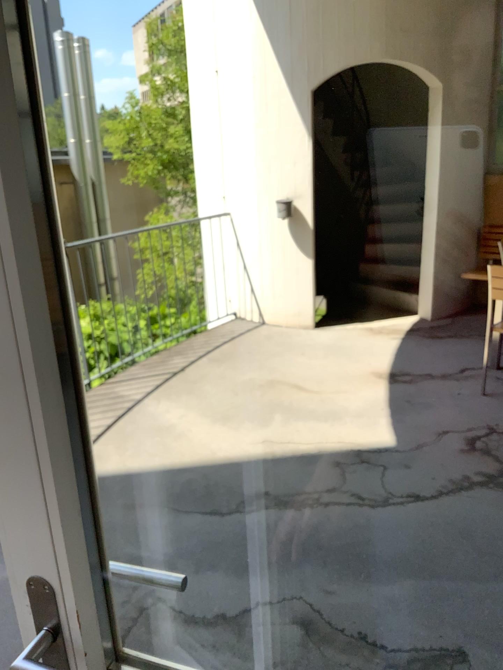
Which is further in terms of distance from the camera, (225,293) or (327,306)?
(327,306)

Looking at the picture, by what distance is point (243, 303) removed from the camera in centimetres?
113

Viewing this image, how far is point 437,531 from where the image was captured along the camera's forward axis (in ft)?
4.12

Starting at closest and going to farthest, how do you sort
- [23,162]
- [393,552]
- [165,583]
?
[23,162]
[393,552]
[165,583]

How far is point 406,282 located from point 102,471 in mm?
847

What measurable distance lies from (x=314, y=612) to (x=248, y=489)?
518 mm

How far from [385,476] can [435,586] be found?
0.32m

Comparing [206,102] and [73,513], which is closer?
[73,513]

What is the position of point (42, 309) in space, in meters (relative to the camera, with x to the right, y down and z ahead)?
(-0.21, -0.02, 0.58)

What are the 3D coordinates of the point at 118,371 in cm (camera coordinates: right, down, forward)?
(-34, 11, 147)

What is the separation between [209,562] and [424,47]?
6.03ft

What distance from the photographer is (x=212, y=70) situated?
0.97m

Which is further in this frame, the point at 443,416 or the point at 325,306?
the point at 325,306

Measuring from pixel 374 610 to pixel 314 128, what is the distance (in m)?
1.67

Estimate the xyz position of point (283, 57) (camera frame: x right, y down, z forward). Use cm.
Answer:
(12, -96, 201)

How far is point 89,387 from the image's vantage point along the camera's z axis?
1.46 metres

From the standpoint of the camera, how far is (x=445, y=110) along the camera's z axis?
36.9 inches

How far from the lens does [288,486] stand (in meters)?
2.02

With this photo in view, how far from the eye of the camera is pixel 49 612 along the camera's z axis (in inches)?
25.6

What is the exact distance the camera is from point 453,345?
1.09 metres

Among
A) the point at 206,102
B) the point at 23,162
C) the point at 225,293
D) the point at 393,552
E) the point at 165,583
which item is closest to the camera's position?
the point at 23,162

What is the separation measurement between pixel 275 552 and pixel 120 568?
2.62ft

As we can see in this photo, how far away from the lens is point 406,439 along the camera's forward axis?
43.6 inches
